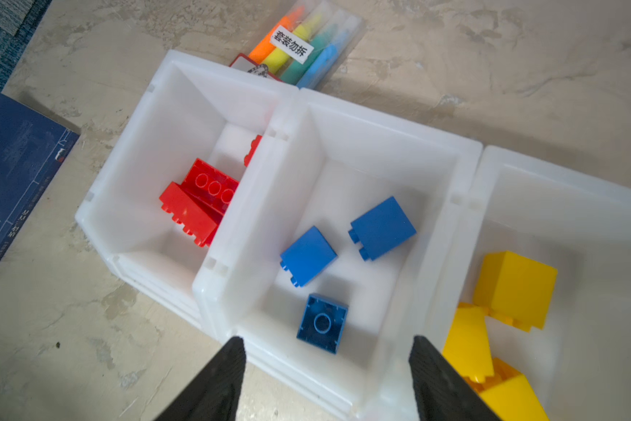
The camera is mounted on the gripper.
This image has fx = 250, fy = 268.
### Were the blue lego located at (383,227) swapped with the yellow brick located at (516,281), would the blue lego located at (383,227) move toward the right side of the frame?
yes

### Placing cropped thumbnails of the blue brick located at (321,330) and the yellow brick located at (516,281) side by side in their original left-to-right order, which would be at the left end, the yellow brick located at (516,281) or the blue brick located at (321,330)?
the blue brick

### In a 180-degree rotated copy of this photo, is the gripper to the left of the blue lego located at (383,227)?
no

